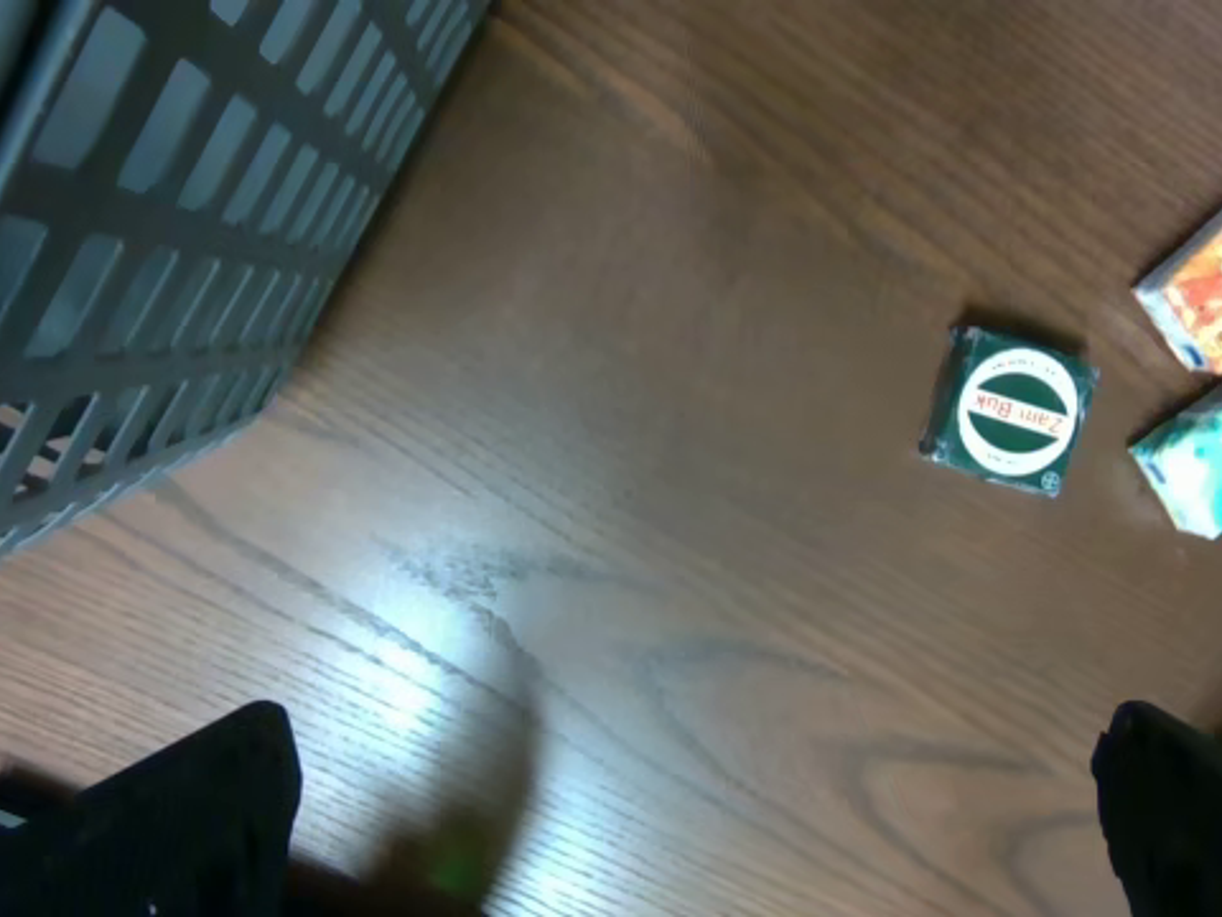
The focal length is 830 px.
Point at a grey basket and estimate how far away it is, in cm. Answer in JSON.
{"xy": [194, 131], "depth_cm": 17.0}
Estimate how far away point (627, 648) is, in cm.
38.9
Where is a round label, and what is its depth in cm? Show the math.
Position in the image: (1022, 398)
Edges: (1018, 350), (1018, 475)
Span in the image = 475 - 350 = 125 px
Physical span ~ 5.5 cm
Depth = focal length * physical span / span in the image = 830 * 5.5 / 125 = 36.5 cm
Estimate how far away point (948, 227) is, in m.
0.377
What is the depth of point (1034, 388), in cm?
36.2
